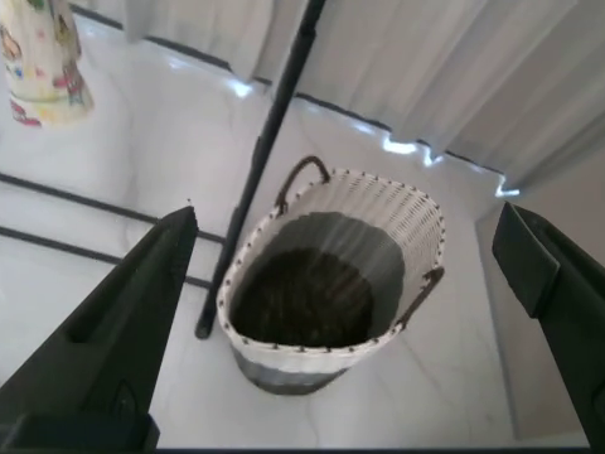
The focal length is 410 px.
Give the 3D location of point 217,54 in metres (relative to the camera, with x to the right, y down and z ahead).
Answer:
(-0.307, -0.624, 1.481)

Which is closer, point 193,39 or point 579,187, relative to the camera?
point 579,187

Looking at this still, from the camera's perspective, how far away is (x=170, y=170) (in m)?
1.235

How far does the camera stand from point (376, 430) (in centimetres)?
104.6

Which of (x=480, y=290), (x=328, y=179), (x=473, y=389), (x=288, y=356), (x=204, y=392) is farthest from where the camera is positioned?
(x=480, y=290)

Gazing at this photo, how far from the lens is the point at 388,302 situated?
95.0cm

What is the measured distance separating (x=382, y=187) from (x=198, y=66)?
938mm

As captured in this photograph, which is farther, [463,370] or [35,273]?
[463,370]

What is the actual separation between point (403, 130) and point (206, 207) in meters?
0.818

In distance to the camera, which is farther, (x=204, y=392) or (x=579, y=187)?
(x=579, y=187)

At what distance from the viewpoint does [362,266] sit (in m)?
1.080

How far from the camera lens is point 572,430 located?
99.9 cm

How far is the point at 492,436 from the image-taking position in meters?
1.132

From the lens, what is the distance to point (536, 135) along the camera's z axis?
4.876 ft

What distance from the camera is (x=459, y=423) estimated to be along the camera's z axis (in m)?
1.124

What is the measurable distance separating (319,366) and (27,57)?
22.93 inches

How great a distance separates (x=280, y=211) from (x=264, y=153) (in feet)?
0.355

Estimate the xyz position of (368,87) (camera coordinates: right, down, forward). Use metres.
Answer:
(0.242, -0.509, 1.481)

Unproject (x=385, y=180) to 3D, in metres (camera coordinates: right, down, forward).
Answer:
(0.178, -0.099, 0.876)

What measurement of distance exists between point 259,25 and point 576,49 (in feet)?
3.210

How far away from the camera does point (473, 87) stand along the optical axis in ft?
4.450

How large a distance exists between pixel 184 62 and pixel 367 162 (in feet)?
2.456

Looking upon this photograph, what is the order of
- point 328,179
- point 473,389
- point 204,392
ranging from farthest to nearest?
point 473,389
point 204,392
point 328,179
